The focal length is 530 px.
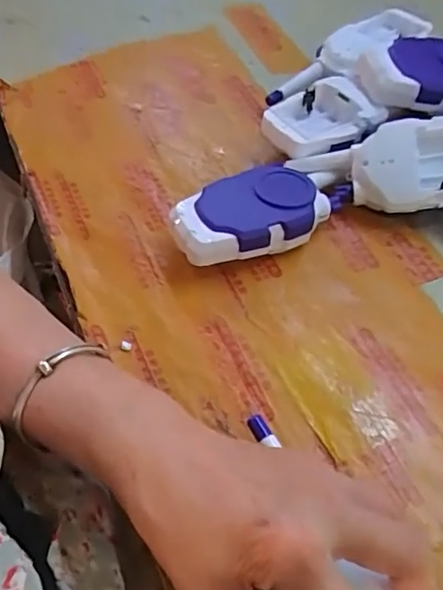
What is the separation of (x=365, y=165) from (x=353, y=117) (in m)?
0.057

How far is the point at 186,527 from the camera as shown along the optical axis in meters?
0.203

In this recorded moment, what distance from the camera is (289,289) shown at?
378 mm

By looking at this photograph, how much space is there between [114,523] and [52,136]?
0.354 meters

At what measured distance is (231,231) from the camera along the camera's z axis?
14.20 inches

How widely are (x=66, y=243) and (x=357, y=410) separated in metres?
0.242

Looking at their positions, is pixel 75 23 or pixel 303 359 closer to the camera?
pixel 303 359

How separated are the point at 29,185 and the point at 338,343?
272mm

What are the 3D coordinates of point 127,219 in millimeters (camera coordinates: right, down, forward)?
(-74, -59, 418)

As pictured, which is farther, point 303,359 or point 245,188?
point 245,188

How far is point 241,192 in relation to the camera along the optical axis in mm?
382

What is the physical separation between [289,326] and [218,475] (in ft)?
0.525

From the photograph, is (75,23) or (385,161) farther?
(75,23)

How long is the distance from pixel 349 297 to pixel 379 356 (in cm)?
4.9

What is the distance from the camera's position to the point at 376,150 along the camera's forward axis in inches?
15.50

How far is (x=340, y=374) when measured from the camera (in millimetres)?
336

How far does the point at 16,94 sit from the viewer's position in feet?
1.629

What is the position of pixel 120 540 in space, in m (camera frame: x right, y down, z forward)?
(-0.058, 0.141, 0.293)

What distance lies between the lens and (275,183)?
39.0 centimetres

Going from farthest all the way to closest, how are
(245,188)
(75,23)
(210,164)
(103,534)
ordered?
1. (75,23)
2. (210,164)
3. (245,188)
4. (103,534)

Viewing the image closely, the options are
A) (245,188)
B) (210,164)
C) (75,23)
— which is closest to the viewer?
(245,188)

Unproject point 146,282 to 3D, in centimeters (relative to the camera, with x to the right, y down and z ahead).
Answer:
(-5.4, -0.8, 38.1)

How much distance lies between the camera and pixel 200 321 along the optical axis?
36.1cm
